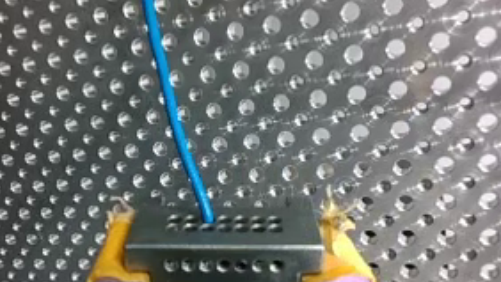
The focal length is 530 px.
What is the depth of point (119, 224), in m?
0.128
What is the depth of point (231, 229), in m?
0.117
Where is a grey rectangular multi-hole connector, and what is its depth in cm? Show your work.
Position in the image: (258, 249)
Edges: (126, 254), (321, 239)
Apparent span = √((321 − 126)² + (254 − 239)²) = 196 px
Actual span ≈ 4.2 cm
Distance from the camera = focal length × actual span / apparent span = 530 × 4.2 / 196 = 11.4 cm
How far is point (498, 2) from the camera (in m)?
0.239
